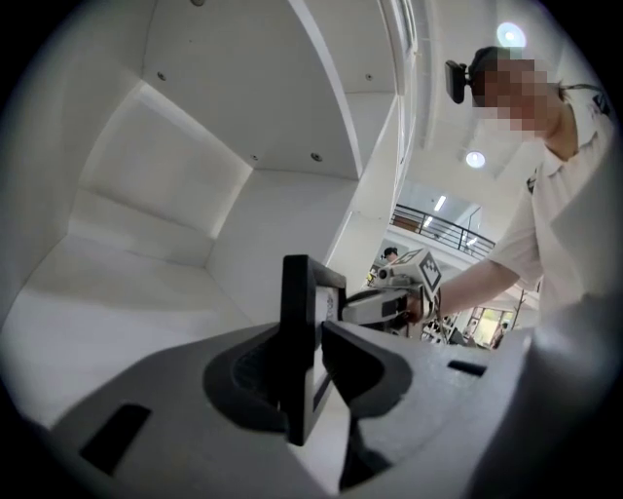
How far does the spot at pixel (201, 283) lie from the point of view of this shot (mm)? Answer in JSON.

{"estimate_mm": 215}

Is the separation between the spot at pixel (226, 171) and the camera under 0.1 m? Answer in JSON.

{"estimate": false}

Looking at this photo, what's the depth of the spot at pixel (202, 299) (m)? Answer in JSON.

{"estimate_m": 0.179}

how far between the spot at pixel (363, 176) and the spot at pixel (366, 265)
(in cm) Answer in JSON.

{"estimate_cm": 69.7}

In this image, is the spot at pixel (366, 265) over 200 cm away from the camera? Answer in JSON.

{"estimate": false}

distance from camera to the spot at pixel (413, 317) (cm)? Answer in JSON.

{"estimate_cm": 19.2}

